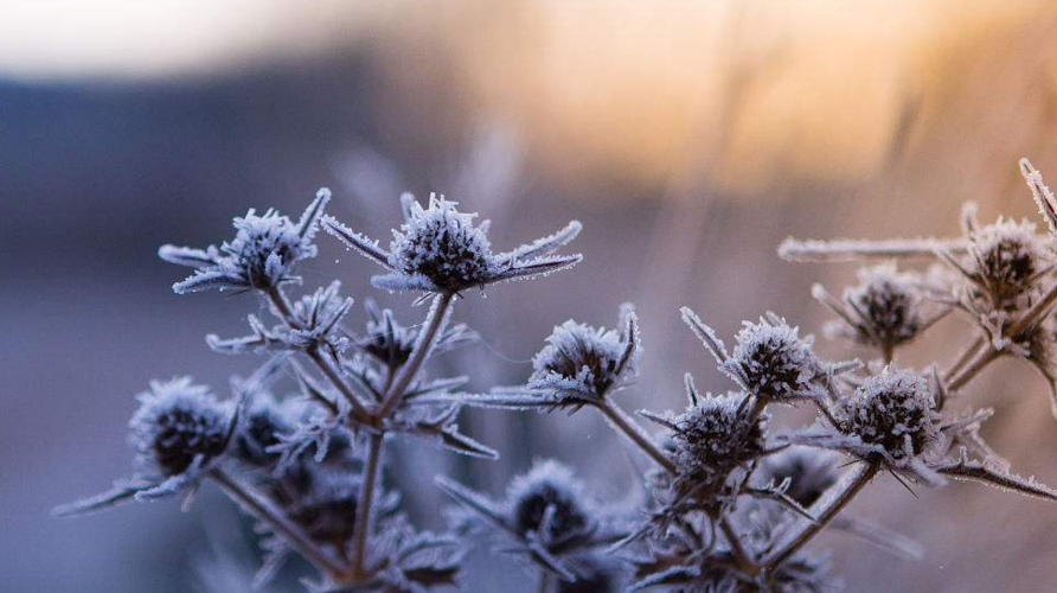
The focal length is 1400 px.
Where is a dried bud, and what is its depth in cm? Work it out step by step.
Position in the image: (251, 252)
Edge pixels: (173, 285), (318, 227)
Span in pixels = √((318 − 173)² + (285 − 227)²) = 156 px
Physical span ≈ 2.4 cm
Distance from the camera = focal length × physical span ÷ span in pixels = 1400 × 2.4 ÷ 156 = 21.5 cm
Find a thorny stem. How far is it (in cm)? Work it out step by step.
Position in the image: (366, 504)
Edge pixels: (354, 576), (377, 433)
Span in pixels = √((377 − 354)² + (576 − 433)²) = 145 px
Physical span ≈ 2.5 cm
Distance from the camera = focal length × physical span ÷ span in pixels = 1400 × 2.5 ÷ 145 = 24.1 cm
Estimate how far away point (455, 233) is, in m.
0.216
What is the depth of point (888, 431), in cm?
20.5
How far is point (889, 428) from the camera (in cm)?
20.5
